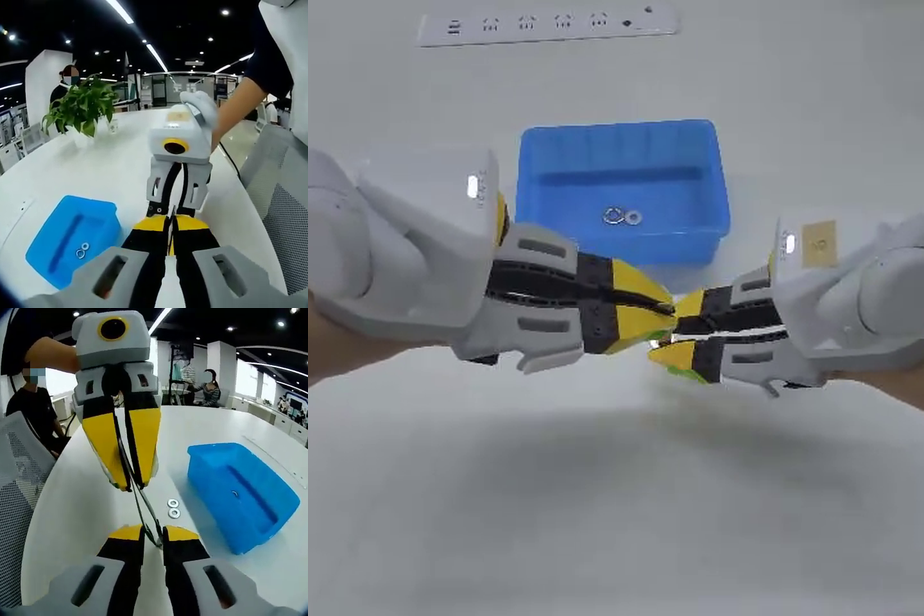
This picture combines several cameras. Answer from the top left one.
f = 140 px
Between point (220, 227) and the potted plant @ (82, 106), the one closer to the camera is point (220, 227).
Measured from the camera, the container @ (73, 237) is 18.3 cm away.
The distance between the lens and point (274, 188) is 19.7 cm.
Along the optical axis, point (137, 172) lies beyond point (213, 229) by 19.2 cm.
